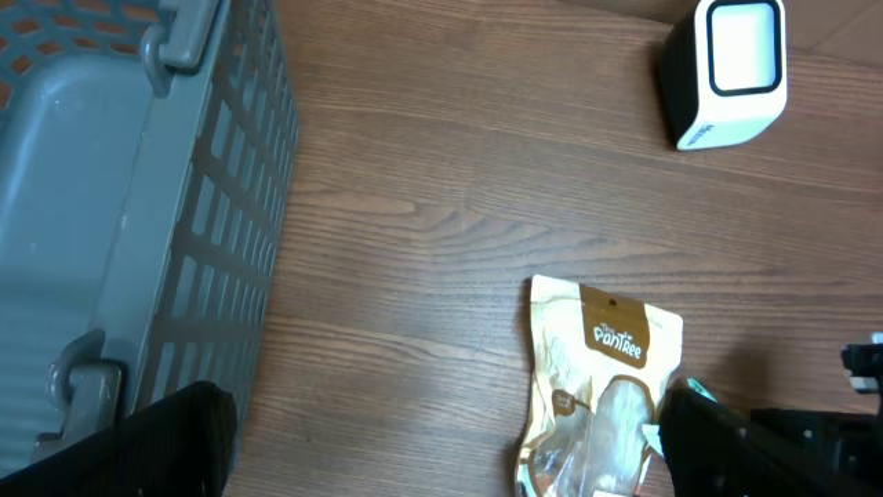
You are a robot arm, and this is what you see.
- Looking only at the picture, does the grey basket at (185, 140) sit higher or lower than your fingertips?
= higher
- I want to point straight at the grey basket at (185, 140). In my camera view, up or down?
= up
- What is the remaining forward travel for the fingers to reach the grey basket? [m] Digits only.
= 0.089
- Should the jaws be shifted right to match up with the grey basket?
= no
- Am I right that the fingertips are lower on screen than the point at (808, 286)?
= yes
